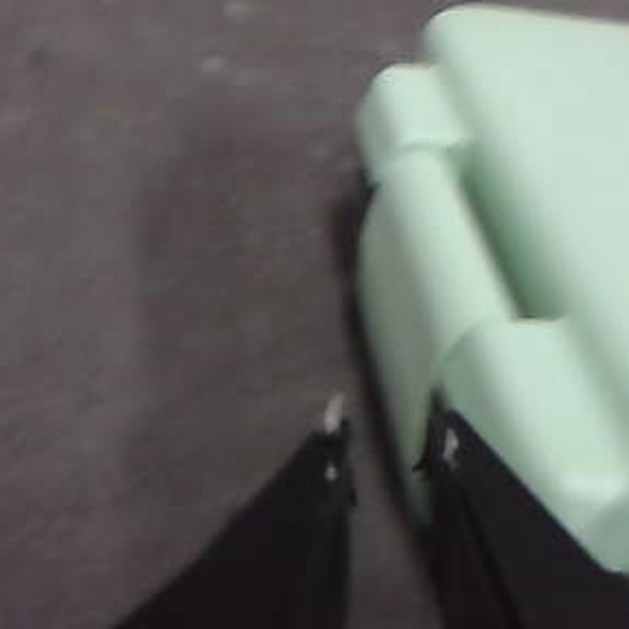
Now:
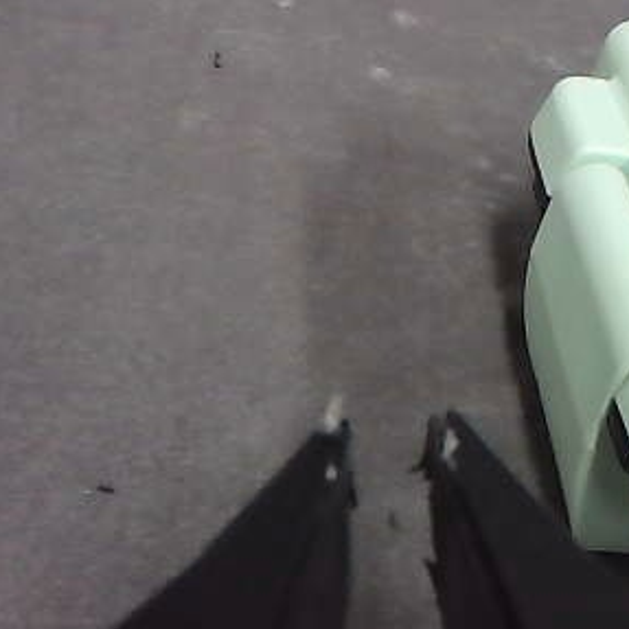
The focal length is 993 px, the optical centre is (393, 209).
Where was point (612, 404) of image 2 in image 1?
[437, 384]
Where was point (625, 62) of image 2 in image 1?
[446, 49]
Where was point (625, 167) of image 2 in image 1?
[446, 153]
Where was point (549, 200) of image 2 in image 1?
[373, 189]
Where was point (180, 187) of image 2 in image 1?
[2, 191]
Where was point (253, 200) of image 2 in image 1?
[81, 201]
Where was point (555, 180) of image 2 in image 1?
[379, 169]
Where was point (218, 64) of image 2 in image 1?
[39, 62]
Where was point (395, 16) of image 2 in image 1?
[226, 7]
